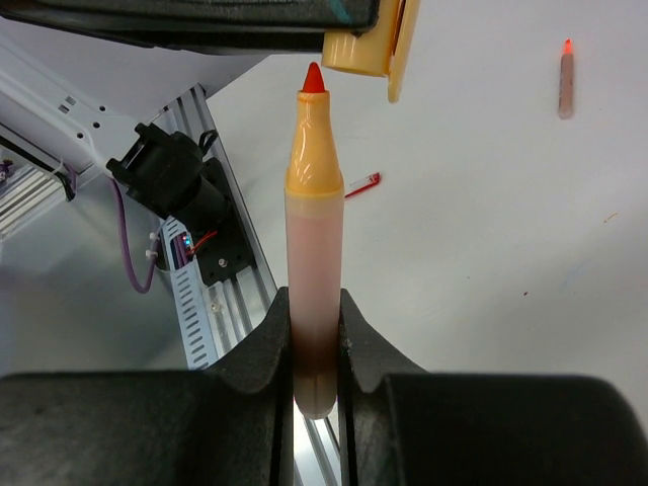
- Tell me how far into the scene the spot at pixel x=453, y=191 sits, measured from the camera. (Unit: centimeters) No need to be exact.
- 41 cm
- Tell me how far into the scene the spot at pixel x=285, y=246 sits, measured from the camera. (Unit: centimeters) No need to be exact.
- 46 cm
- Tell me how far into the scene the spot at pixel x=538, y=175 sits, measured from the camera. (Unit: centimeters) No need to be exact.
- 38 cm
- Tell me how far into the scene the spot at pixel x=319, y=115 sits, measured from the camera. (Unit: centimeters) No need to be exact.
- 8 cm
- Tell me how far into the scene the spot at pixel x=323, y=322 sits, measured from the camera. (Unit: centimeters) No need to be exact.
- 11 cm
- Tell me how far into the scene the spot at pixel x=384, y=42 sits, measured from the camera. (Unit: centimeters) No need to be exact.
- 8 cm
